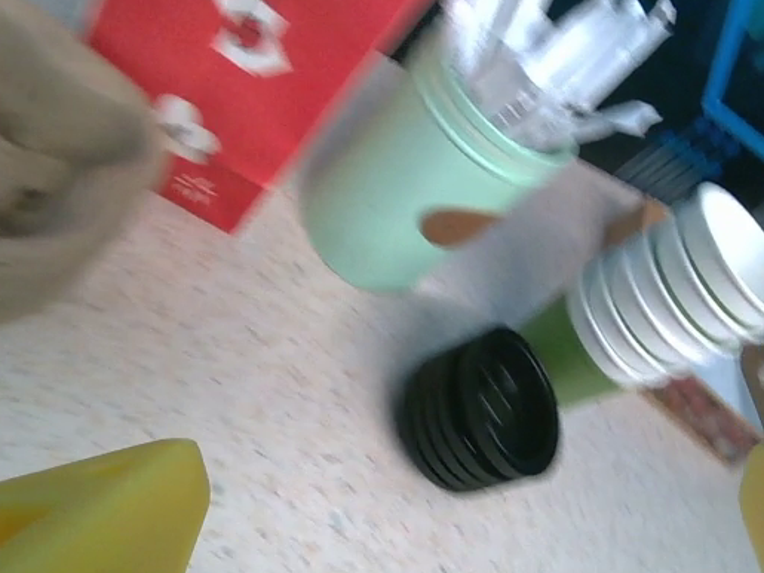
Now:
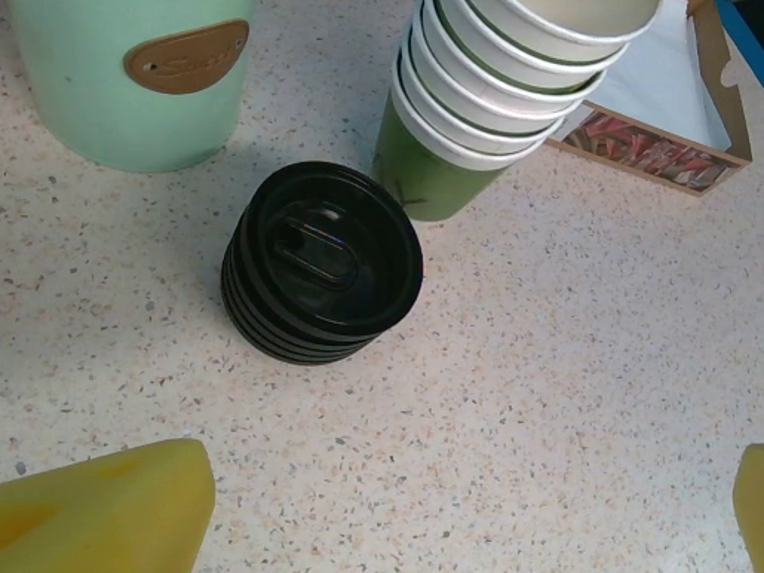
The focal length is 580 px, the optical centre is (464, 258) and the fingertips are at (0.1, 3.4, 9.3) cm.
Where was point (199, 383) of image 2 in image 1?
[354, 472]
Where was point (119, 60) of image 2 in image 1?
[419, 207]
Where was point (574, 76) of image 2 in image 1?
[730, 332]
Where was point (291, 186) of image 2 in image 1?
[494, 339]
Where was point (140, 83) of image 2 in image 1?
[418, 227]
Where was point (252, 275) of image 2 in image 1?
[466, 395]
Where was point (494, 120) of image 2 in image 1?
[655, 343]
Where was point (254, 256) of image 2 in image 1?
[468, 380]
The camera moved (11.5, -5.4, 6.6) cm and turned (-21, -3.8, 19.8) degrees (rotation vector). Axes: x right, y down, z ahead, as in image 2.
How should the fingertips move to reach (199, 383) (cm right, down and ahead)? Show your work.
Match in image 1: (354, 472)
Lens distortion: small
Corrected for the turn = (354, 472) rotated by (21, 3.8, -19.8) degrees = (437, 270)
Shift in x = 437 − 199 = 238 px
Pixels from centre = 437 − 464 = -27 px
Depth = (focal length × move right − pixels from centre × move ahead) / shift = (580 × 11.5 − (-27) × 6.6) / 238 = (6670 − (-178.2)) / 238 = 6848.2 / 238 = 28.8 cm
Right of the camera ≈ -13.3 cm
Down from the camera ≈ 6.3 cm
From the fingertips = (right, down, depth) − fingertips = (-13.3, 6.3, 28.8) − (0.1, 3.4, 9.3) = (-13.4, 2.9, 19.5) cm
Between the fingers? no
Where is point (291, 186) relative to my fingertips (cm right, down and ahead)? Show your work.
Match in image 1: (494, 339)
Lens distortion: small
Corrected for the turn = (494, 339) rotated by (21, 3.8, -19.8) degrees = (522, 105)
Shift in x = 522 − 291 = 231 px
Pixels from centre = 522 − 464 = 58 px
Depth = (focal length × move right − pixels from centre × move ahead) / shift = (580 × 11.5 − 58 × 6.6) / 231 = (6670 − 382.8) / 231 = 6287.2 / 231 = 27.2 cm
Right of the camera = (x − centre x) × depth / focal length = (291 − 464) × 27.2 / 580 = -8.1 cm
Down from the camera = (y − centre y) × depth / focal length = (186 − 258) × 27.2 / 580 = -3.4 cm
From the fingertips = (right, down, depth) − fingertips = (-8.1, -3.4, 27.2) − (0.1, 3.4, 9.3) = (-8.2, -6.8, 17.9) cm
Between the fingers? no
